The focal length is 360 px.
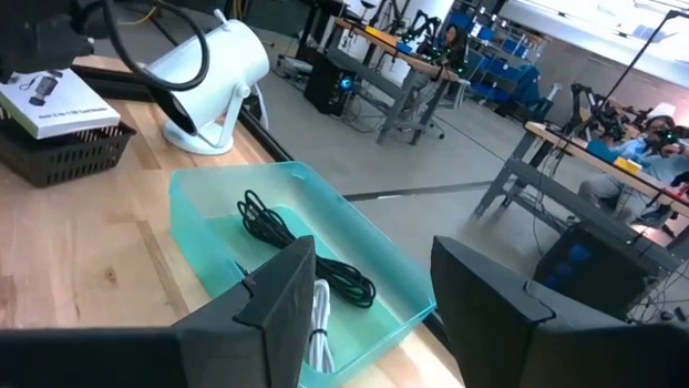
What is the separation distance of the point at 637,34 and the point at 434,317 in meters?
5.371

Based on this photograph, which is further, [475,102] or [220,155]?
[475,102]

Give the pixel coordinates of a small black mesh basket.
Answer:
(60, 151)

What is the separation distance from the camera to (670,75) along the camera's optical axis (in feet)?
12.743

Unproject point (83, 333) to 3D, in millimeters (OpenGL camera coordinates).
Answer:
(-25, -13, -35)

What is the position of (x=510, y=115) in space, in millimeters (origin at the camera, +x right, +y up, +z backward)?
(2344, 1105, -5076)

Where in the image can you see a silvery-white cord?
[320,322]

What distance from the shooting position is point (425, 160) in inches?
139.12

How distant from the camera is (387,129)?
11.149ft

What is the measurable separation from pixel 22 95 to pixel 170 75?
0.527ft

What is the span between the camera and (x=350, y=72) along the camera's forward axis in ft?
11.269

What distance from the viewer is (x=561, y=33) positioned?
4.498 metres

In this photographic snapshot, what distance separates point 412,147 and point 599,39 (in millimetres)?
2862

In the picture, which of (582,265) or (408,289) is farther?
(582,265)

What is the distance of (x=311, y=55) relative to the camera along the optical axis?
3.846 m

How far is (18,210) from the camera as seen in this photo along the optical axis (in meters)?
0.330

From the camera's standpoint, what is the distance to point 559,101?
15.445ft

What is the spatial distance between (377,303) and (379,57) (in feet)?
12.274

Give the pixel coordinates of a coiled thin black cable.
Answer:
[269, 226]

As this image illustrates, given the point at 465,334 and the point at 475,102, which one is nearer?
the point at 465,334
